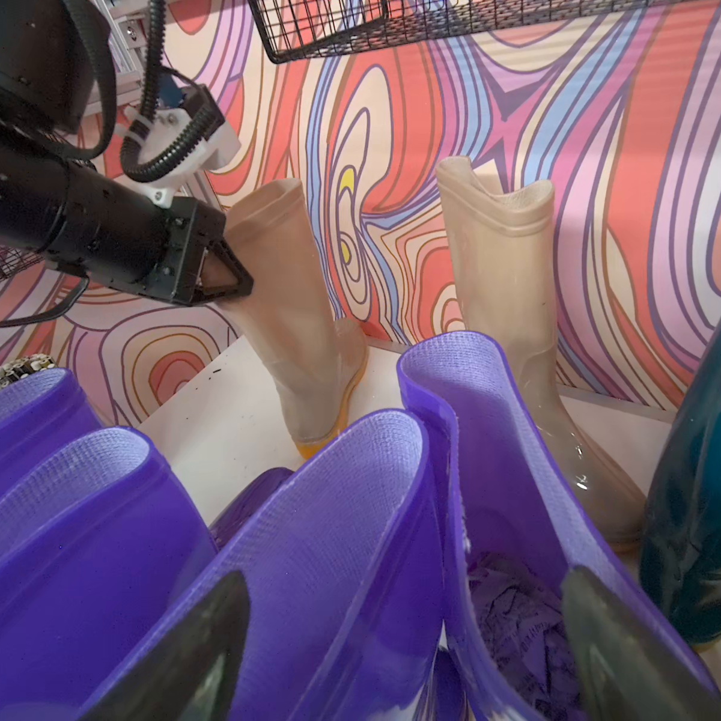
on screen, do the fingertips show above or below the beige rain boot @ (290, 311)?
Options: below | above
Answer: below
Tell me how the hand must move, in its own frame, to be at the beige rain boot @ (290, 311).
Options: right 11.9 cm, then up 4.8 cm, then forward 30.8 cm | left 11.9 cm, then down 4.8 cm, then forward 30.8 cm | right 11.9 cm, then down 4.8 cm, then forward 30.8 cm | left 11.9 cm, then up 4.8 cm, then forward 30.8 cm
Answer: left 11.9 cm, then down 4.8 cm, then forward 30.8 cm
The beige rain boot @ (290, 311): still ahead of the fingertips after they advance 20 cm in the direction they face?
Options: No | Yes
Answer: Yes
